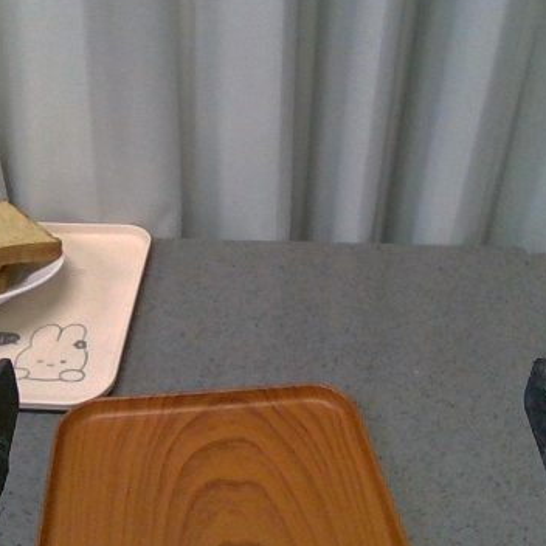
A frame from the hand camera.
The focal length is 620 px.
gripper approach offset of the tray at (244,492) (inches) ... 7.5
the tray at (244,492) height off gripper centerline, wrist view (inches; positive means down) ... 11.0
